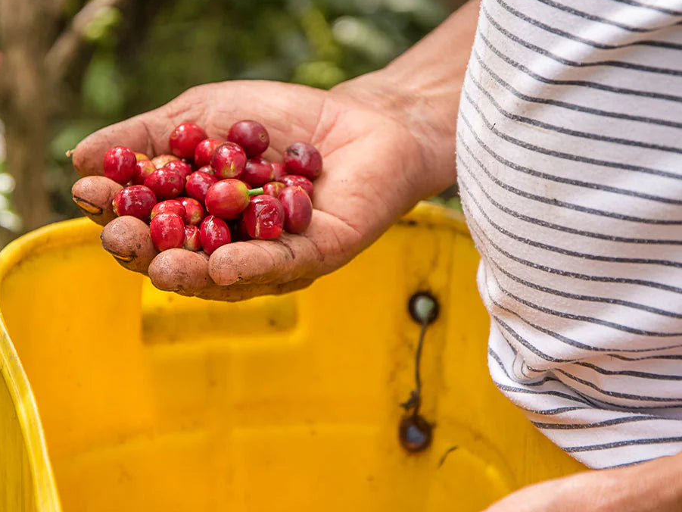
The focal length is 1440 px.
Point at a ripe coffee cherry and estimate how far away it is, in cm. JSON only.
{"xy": [228, 198], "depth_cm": 45.6}
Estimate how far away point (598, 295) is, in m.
0.395
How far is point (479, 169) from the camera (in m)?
0.418
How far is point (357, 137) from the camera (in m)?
0.486
